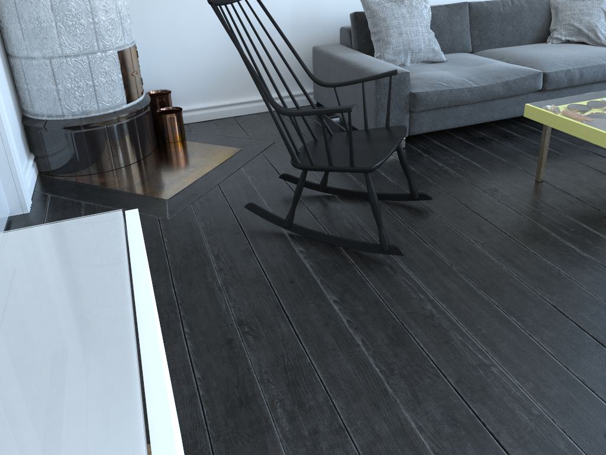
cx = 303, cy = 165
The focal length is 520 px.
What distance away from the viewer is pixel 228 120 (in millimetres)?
3840

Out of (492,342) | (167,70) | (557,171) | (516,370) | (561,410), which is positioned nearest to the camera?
(561,410)

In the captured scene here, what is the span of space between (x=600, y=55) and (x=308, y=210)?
2.44 m

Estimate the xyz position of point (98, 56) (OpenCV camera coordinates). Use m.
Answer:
(-1.12, -0.59, 2.85)

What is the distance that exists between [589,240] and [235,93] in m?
2.55

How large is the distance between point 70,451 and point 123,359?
4.89 ft

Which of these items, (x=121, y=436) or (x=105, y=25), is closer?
(x=105, y=25)

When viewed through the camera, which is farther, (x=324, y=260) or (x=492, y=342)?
(x=324, y=260)

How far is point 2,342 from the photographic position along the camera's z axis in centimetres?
852

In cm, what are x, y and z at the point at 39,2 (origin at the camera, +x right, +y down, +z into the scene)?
(-134, -83, 265)

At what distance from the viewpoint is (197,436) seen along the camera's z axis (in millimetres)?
1381

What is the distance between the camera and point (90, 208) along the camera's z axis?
8.63 ft

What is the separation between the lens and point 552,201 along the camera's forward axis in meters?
2.48

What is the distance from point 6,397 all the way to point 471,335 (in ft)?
29.1

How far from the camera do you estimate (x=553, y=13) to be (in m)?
4.07

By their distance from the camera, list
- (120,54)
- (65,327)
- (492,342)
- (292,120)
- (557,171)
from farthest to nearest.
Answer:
(65,327), (120,54), (557,171), (292,120), (492,342)

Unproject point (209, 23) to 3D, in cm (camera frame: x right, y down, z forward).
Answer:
(-65, -99, 363)

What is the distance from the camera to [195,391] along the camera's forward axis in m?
1.52

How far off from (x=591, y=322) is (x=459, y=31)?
104 inches

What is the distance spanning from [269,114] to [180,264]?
199cm

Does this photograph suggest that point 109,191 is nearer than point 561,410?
No

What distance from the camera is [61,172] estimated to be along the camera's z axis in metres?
3.00

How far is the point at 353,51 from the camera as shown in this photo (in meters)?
3.54
